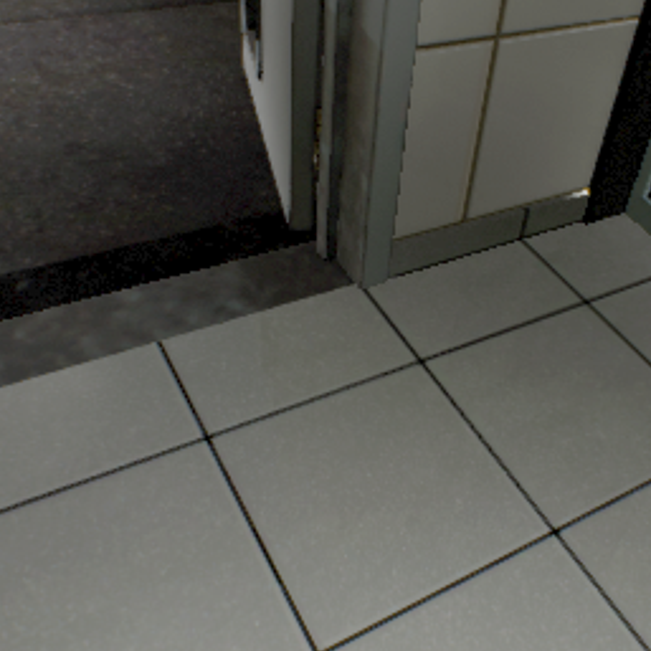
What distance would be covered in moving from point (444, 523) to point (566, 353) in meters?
0.58

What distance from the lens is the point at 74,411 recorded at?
1.72 m

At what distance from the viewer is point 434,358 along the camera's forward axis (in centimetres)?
185

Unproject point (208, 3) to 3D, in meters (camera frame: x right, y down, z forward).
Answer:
(-0.43, -1.26, 3.21)

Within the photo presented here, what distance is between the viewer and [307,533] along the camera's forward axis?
1.52 metres

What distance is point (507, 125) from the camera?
6.26ft

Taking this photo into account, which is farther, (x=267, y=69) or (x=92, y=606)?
(x=267, y=69)

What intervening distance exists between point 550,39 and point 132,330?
3.79 ft

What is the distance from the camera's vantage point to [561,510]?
5.12 ft

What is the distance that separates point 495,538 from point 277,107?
1.24 m

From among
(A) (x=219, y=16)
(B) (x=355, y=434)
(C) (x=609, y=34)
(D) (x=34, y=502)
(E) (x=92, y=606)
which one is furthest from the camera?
(A) (x=219, y=16)

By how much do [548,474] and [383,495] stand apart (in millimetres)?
344

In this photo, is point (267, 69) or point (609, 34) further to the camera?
point (267, 69)

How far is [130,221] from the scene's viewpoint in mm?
2177

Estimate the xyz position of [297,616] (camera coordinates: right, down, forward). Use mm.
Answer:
(-36, 490, 1405)

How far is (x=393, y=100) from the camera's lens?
1676 millimetres

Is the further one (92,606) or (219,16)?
(219,16)

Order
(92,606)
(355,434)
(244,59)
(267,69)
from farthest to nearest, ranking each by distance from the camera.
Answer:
(244,59) → (267,69) → (355,434) → (92,606)

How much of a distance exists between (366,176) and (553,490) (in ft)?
2.59

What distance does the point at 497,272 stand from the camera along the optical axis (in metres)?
2.09

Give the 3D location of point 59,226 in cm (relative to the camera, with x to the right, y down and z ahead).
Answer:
(-65, -25, 215)

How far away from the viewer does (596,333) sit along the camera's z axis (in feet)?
6.34

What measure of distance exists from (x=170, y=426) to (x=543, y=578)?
0.79 m
